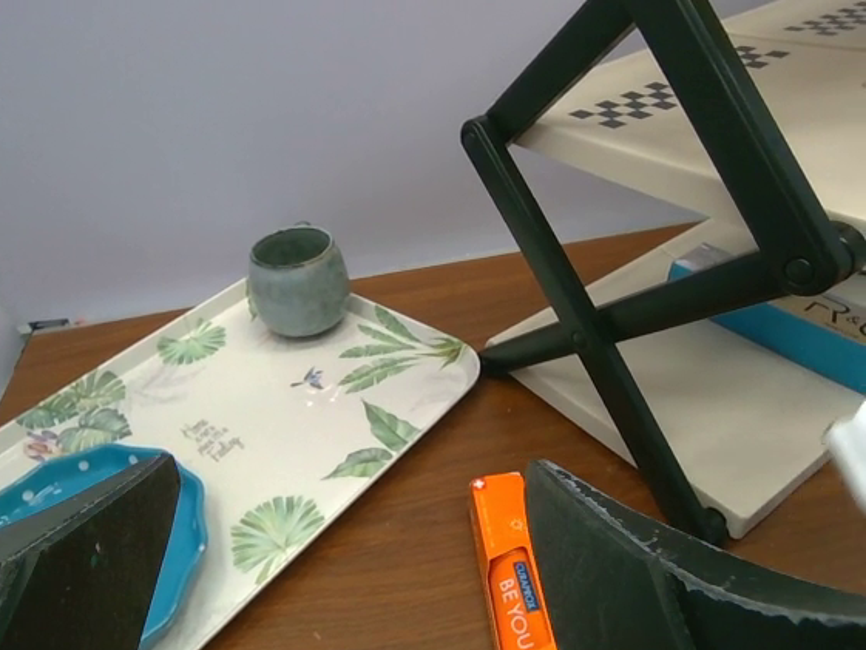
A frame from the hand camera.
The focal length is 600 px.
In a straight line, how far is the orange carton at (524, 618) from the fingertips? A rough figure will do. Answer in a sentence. The straight-line distance between the gripper tips and the orange carton at (524, 618) is 24 cm.
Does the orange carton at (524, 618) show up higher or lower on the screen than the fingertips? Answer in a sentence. In the picture, the orange carton at (524, 618) appears lower than the fingertips.
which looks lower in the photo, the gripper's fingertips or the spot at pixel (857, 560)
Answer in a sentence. The spot at pixel (857, 560) is lower in the photo.
